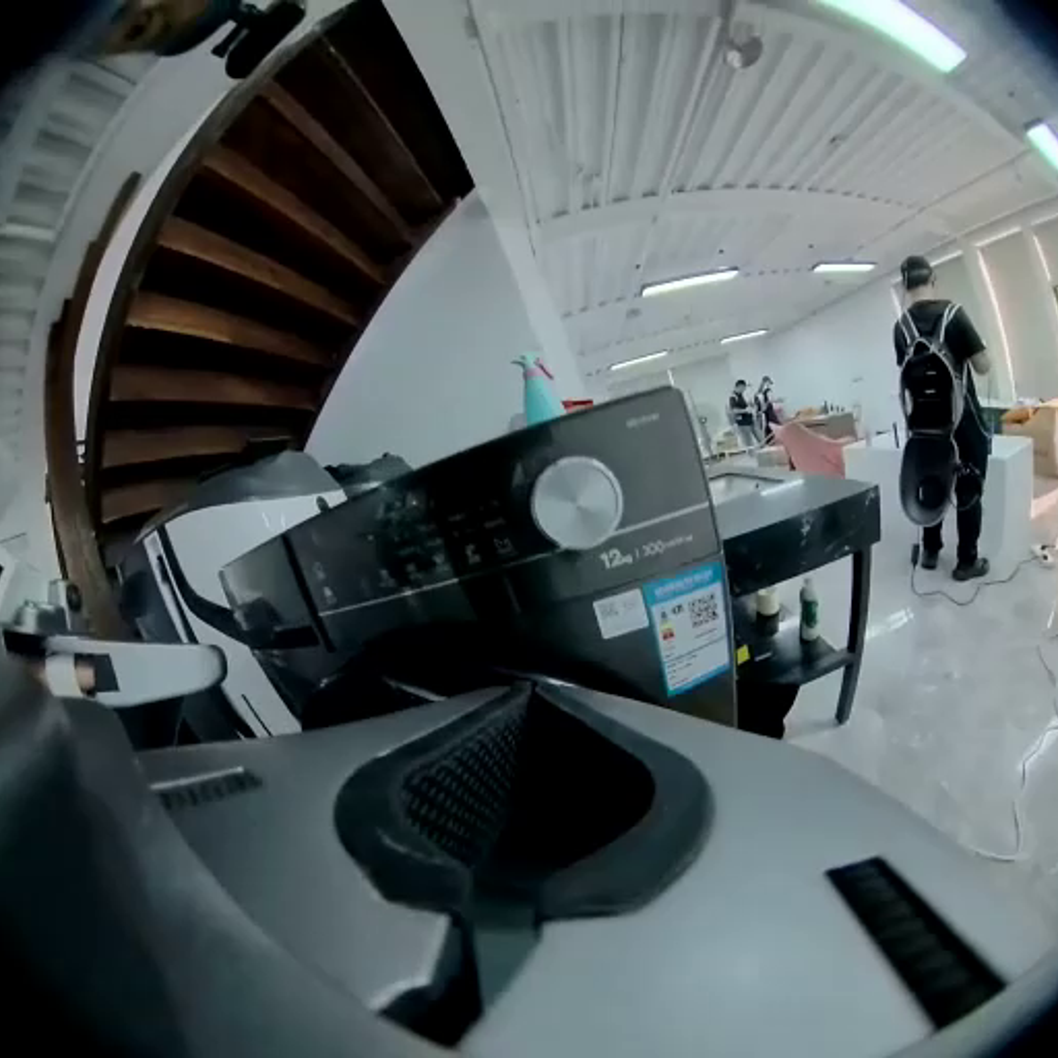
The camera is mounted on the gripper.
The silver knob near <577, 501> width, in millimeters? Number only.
65

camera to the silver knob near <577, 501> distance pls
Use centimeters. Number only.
21.4

